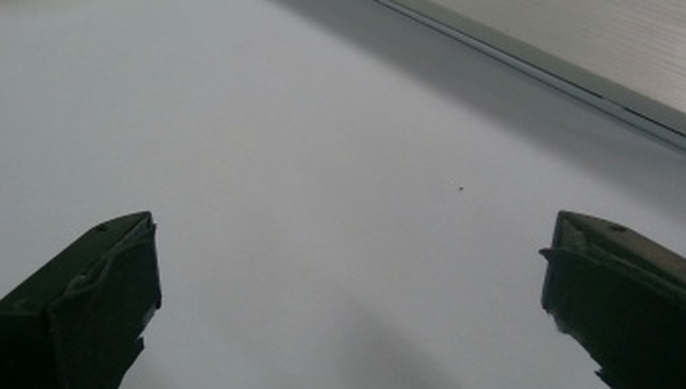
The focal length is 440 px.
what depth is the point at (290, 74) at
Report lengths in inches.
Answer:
9.3 in or so.
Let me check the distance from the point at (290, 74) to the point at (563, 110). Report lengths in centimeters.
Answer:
roughly 13.9 cm
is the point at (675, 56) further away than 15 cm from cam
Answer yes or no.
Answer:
yes
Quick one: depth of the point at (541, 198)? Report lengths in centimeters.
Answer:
Roughly 18.7 cm from the viewpoint.
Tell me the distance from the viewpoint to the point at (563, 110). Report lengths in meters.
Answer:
Around 0.217 m.
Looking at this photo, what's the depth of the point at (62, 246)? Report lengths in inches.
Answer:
Roughly 6.9 in.
